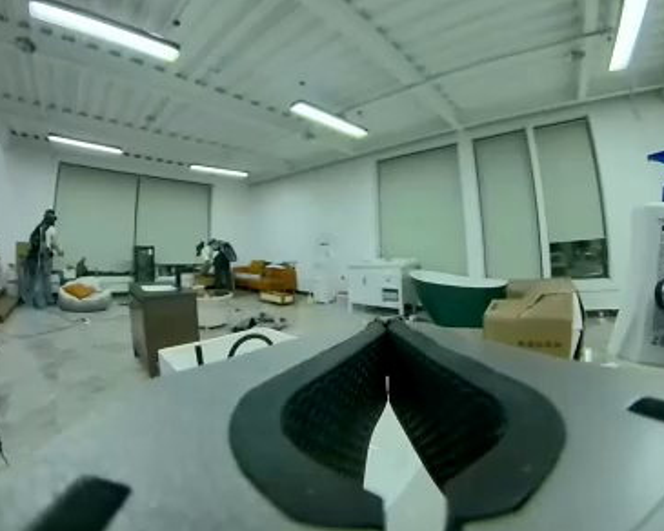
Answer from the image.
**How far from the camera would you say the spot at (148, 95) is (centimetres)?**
The depth is 263.8 cm.

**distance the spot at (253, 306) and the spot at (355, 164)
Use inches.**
roughly 120.8 in

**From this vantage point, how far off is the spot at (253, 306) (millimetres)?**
Its depth is about 4885 mm.

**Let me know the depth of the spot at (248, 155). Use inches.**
That's 203.6 in.

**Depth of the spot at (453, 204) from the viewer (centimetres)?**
Roughly 370.5 cm from the viewpoint.

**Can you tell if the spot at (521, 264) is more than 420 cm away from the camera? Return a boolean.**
false

